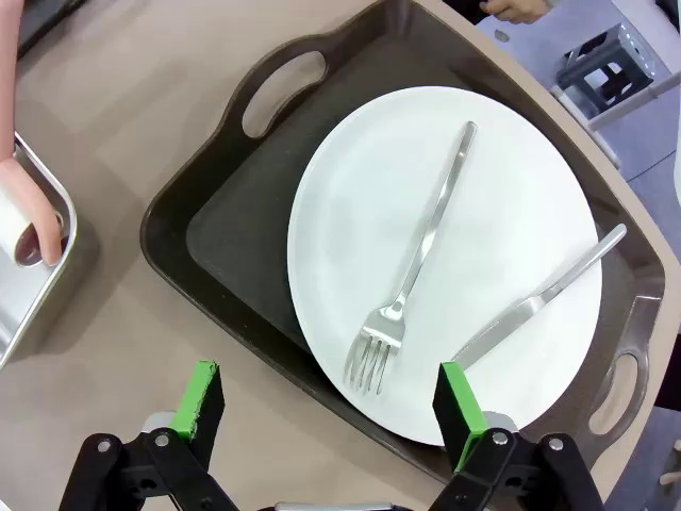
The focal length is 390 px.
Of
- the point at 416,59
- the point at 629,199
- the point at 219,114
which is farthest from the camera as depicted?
the point at 629,199

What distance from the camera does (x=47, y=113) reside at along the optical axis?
8.71 inches

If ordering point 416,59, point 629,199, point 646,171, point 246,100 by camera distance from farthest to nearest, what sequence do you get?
point 646,171, point 629,199, point 416,59, point 246,100

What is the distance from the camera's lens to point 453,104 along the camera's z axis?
265 mm

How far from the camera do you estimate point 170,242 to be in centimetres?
21.9

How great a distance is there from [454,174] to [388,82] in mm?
90

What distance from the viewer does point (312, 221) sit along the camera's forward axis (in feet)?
0.76

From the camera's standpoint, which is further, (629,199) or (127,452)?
(629,199)

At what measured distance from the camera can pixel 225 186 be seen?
0.790 feet

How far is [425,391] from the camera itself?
0.24 m

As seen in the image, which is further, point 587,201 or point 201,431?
point 587,201

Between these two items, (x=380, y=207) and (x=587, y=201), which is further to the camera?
(x=587, y=201)

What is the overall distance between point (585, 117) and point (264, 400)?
1.64 m

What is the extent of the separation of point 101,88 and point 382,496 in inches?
14.35

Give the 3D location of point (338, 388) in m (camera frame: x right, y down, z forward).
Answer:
(-0.002, 0.073, 0.217)

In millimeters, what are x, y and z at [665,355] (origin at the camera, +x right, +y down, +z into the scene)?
(364, 104, 314)

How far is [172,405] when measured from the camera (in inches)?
8.61

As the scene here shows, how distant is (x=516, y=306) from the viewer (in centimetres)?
26.1

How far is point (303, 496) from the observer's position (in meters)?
0.23

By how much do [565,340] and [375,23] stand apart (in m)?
0.29

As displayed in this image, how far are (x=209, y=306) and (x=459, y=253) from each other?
165 mm

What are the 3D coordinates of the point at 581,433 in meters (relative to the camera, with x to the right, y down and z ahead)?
(0.211, 0.151, 0.270)

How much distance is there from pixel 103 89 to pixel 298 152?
163 millimetres
